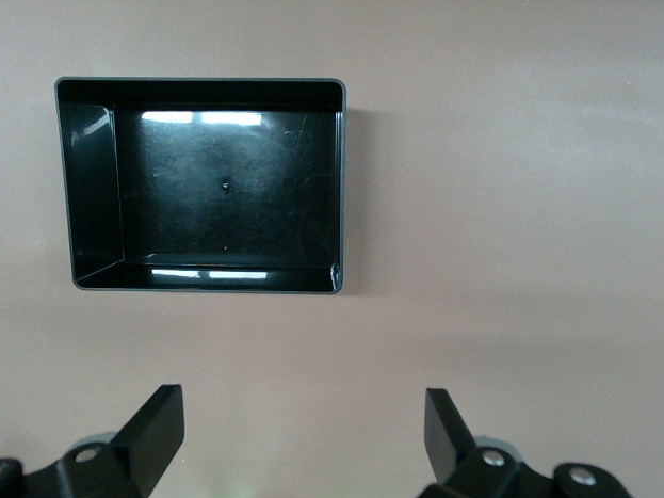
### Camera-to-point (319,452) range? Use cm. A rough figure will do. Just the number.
62

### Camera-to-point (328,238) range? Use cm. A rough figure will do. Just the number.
57

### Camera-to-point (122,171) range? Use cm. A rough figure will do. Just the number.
56

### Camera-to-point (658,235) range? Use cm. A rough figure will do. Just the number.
56

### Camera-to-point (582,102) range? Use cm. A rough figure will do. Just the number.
53

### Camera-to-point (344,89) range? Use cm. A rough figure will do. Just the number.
44

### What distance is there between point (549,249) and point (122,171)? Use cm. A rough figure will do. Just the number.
60

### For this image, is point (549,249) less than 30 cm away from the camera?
no

